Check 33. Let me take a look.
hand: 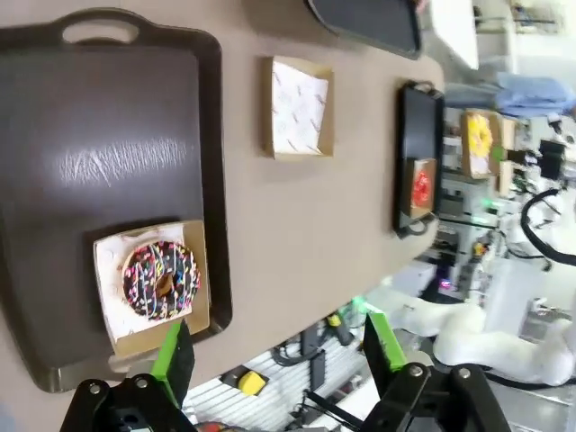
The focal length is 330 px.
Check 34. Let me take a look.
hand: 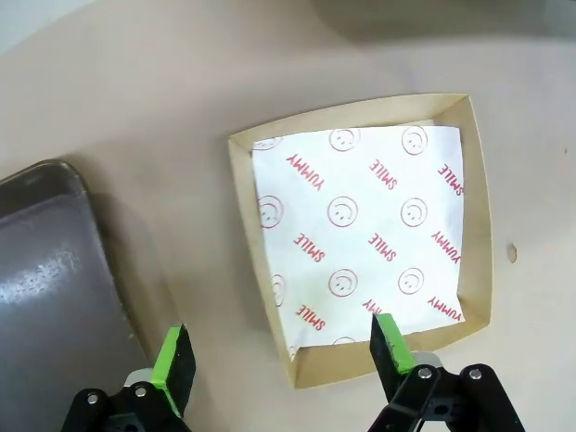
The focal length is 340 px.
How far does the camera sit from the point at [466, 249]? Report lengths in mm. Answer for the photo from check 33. Roughly 2142 millimeters.
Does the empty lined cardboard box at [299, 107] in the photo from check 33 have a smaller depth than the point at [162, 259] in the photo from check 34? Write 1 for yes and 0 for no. 0
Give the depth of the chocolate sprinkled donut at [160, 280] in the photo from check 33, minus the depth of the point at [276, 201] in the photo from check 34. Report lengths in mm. 147 millimeters.
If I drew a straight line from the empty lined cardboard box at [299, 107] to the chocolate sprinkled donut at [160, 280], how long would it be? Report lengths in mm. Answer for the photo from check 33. Roughly 325 millimeters.
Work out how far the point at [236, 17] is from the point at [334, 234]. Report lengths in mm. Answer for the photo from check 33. Roughly 412 millimeters.
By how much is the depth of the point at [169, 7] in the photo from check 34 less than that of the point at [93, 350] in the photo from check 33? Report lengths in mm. 156 millimeters.
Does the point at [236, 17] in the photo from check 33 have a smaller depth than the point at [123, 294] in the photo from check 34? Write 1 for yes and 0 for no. 0
